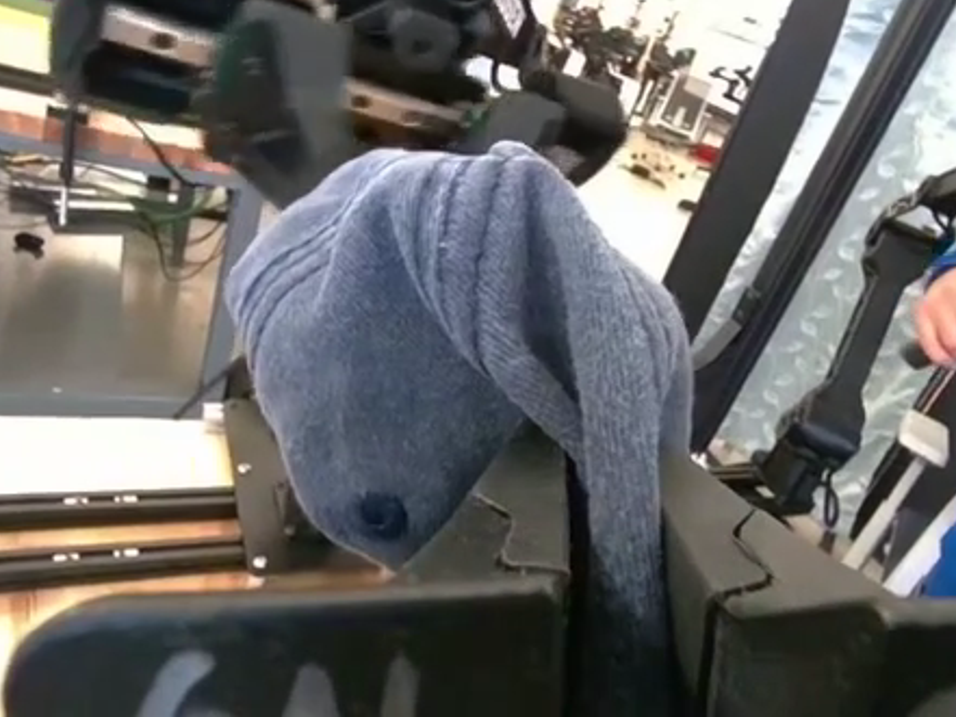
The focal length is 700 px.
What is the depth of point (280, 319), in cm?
11.6
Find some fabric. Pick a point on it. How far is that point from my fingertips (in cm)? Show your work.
Where the fingertips would meet: pixel (611, 455), depth ≈ 11.0 cm
Fabric: pixel (467, 349), depth ≈ 9.9 cm
Ahead = object depth - fingertip depth = 9.9 - 11.0 = -1.1 cm
Right of the fingertips ≈ -2.1 cm
Down from the fingertips ≈ -1.7 cm
Straight-line distance = sqrt(ahead^2 + right^2 + down^2) = sqrt((-1.1)^2 + (-2.1)^2 + (-1.7)^2) = 2.9 cm
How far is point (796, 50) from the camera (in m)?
2.401
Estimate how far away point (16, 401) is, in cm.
142.2
